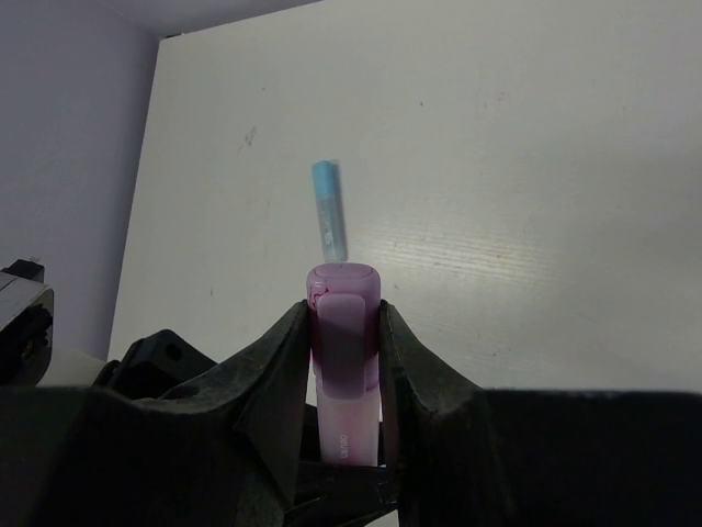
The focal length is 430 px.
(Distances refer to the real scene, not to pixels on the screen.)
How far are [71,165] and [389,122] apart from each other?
1.639ft

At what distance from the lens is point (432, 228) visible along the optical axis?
0.434 metres

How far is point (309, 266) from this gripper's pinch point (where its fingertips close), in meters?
0.362

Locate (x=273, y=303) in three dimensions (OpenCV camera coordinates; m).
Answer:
(-0.106, 0.051, 0.529)

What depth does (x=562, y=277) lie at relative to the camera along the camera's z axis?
369 mm

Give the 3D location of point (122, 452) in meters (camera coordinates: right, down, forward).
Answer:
(-0.021, 0.017, 0.039)

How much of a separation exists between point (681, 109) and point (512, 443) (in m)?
0.413

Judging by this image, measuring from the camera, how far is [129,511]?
0.040 metres

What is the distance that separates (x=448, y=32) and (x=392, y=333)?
0.428m

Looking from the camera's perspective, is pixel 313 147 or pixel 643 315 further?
pixel 313 147

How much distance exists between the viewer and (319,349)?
14.3 cm

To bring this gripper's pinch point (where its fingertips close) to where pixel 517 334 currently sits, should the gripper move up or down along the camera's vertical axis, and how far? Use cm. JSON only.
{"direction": "down", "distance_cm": 4.6}

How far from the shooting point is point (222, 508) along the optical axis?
0.063 meters

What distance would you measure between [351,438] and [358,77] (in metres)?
0.437

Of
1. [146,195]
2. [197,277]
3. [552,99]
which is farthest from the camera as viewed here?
[146,195]

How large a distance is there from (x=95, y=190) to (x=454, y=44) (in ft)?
1.899

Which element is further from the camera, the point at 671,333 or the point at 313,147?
the point at 313,147

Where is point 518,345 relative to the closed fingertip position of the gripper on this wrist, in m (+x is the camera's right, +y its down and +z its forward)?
(0.146, 0.056, 0.233)

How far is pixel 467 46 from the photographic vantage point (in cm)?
43.4

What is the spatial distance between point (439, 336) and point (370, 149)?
21.6 centimetres

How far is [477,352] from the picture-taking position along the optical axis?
1.309 feet

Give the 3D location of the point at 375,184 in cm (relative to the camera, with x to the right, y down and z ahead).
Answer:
(1.7, -8.3, 47.3)

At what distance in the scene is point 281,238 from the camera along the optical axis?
533mm

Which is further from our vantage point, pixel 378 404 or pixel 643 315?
pixel 643 315

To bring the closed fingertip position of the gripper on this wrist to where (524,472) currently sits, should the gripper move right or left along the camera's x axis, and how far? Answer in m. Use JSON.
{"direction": "right", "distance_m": 0.017}

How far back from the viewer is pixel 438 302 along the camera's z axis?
424 mm

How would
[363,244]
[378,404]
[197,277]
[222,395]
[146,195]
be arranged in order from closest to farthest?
[222,395]
[378,404]
[363,244]
[197,277]
[146,195]
